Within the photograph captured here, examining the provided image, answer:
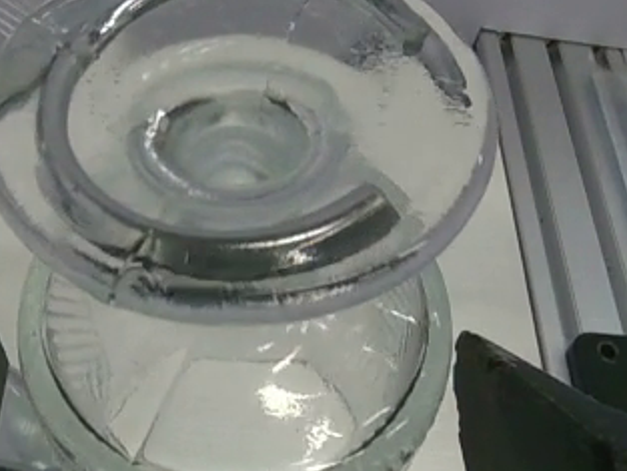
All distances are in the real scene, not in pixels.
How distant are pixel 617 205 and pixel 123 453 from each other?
37.7cm

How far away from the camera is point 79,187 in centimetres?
7.9

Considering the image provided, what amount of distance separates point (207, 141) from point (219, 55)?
0.013 meters

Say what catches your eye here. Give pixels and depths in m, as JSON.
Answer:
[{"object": "metal rail", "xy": [607, 237], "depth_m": 0.417}]

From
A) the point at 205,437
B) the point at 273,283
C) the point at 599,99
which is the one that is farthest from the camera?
the point at 599,99

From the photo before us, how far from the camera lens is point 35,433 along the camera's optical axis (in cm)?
27.7

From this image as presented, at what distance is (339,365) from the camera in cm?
10.6

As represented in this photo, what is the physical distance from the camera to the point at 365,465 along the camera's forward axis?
0.352ft

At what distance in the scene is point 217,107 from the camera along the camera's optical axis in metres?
0.091

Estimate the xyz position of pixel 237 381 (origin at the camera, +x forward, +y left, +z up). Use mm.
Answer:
(103, 10, -19)

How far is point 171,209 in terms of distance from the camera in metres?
0.080

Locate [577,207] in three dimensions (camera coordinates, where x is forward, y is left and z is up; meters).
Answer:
(0.425, -0.136, 0.014)

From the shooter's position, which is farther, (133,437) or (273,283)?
(133,437)

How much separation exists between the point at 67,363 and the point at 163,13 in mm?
49

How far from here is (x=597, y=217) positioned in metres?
0.426

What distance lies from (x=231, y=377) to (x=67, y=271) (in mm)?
34

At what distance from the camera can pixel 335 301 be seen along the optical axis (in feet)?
0.258

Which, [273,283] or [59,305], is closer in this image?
[273,283]
